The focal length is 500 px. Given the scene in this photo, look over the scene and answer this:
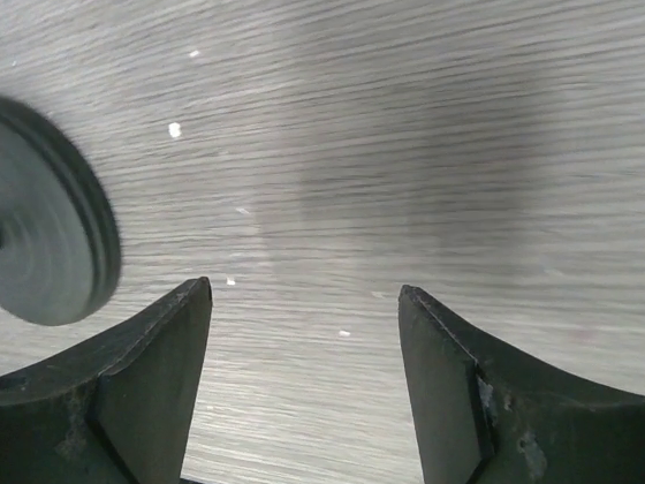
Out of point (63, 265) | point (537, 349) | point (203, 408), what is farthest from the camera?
point (203, 408)

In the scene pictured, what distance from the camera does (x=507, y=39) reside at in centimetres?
12.5

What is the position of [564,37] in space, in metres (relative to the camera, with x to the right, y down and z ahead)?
(0.059, -0.050, 0.121)

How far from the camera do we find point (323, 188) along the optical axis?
0.538 ft

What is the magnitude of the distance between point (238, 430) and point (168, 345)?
14.6 cm

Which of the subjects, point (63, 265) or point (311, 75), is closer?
point (311, 75)

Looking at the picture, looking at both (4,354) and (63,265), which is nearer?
(63,265)

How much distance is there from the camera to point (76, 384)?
0.07 m

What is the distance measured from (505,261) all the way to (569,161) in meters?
0.03

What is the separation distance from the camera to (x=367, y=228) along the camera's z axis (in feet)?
0.54

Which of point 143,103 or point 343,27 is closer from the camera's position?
point 343,27

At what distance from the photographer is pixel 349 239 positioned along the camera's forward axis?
0.552 ft

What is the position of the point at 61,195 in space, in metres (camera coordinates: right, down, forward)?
(-0.103, -0.018, 0.193)

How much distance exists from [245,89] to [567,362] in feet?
0.44

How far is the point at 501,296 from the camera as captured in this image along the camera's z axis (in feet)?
0.51

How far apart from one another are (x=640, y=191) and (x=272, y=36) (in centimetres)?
11.0

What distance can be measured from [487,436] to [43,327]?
262 millimetres

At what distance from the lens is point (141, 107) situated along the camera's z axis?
0.18 meters

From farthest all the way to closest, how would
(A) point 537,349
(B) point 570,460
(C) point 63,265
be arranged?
(C) point 63,265, (A) point 537,349, (B) point 570,460

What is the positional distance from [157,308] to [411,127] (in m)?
0.09

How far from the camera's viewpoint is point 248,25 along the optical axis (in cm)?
14.9

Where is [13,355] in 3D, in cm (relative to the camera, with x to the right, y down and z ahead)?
(-18.6, 6.8, 29.3)

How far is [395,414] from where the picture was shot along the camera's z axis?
194 millimetres
